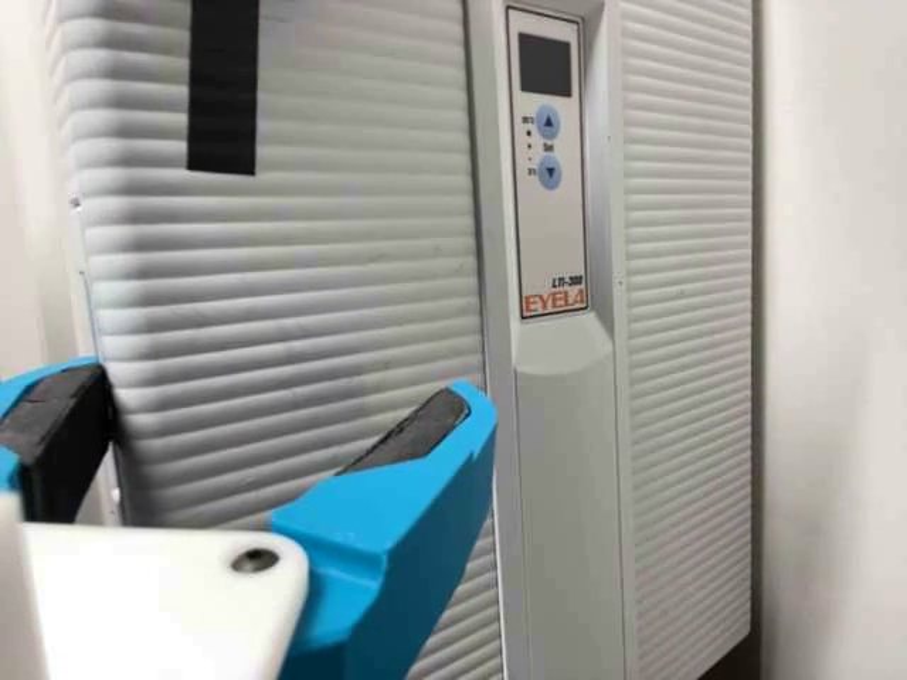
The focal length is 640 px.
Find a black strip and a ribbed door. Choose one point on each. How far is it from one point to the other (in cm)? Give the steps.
Black strip: pixel (224, 85), depth ≈ 14.0 cm
Ribbed door: pixel (285, 271), depth ≈ 15.1 cm
Difference across the image ≈ 4.0 cm
Depth difference = 15.1 − 14.0 = 1.1 cm
Straight-line distance = √(difference across the image² + depth difference²) = √(4.0² + 1.1²) = 4.1 cm
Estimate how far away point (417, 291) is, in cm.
17.0
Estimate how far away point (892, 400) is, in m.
0.229
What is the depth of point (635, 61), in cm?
20.5
